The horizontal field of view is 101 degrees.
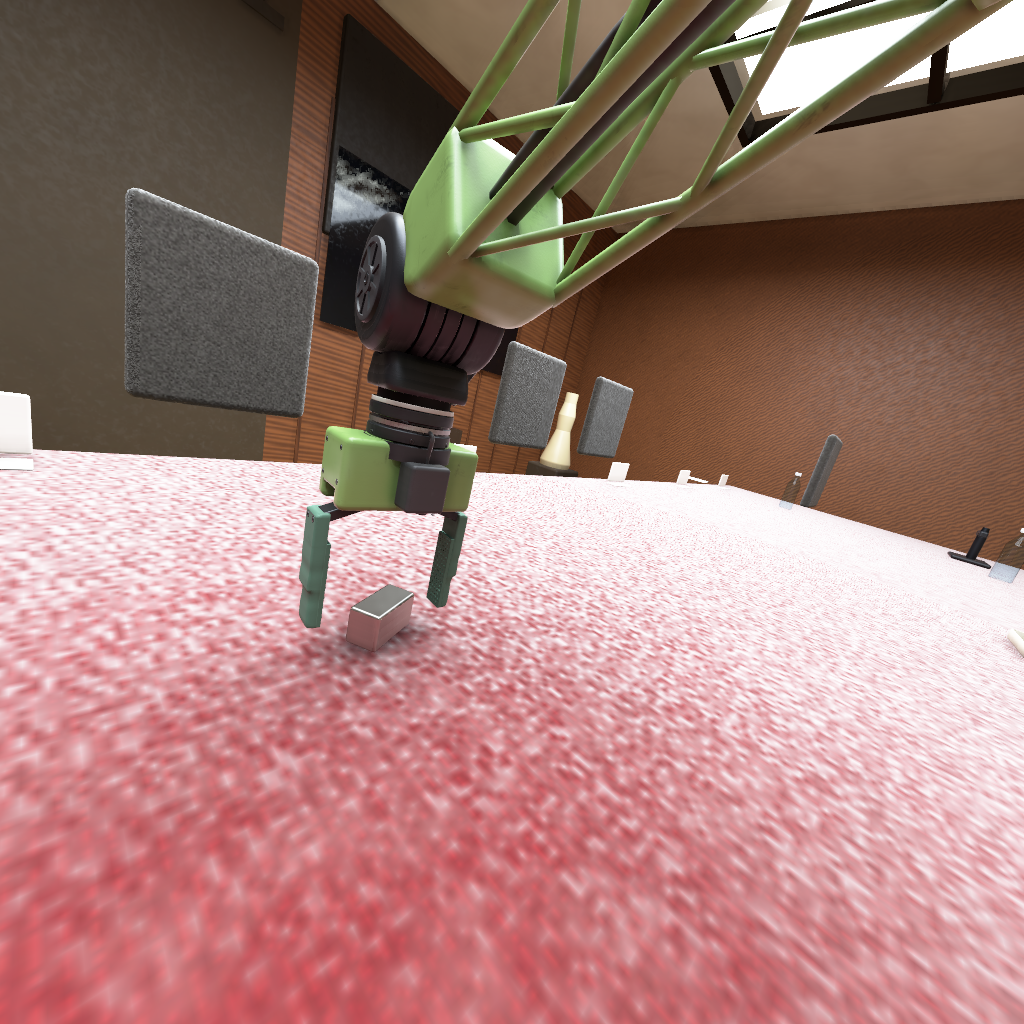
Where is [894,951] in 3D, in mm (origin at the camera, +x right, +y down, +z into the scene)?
(201, 231, 222)

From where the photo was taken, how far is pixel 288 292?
1.410 metres

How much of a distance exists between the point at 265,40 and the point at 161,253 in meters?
2.738

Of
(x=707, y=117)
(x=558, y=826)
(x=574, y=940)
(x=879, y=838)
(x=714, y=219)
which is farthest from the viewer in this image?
(x=714, y=219)

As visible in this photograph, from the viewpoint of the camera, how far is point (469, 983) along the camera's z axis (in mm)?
171

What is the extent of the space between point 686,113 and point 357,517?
437.5 centimetres

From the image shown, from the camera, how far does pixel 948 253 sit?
11.808ft

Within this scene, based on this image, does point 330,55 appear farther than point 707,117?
No

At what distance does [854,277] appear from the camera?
4.013 m

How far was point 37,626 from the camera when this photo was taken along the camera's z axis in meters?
0.298

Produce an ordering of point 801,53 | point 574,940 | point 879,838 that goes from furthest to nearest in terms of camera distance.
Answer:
1. point 801,53
2. point 879,838
3. point 574,940

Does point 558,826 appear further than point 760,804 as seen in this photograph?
No

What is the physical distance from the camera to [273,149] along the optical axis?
284.4cm

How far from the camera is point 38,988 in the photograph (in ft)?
0.474

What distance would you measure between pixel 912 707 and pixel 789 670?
137 mm

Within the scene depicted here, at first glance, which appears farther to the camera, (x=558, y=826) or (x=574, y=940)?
(x=558, y=826)

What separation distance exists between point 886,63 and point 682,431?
17.816ft

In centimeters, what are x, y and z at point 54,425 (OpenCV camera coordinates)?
(-276.3, -52.2, 255.3)

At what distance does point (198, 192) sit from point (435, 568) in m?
3.599

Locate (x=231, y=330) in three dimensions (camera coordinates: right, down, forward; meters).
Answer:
(-0.886, -0.573, 1.335)

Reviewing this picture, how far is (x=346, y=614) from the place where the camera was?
40.1 centimetres

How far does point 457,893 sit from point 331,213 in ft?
13.239

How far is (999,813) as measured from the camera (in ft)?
1.138
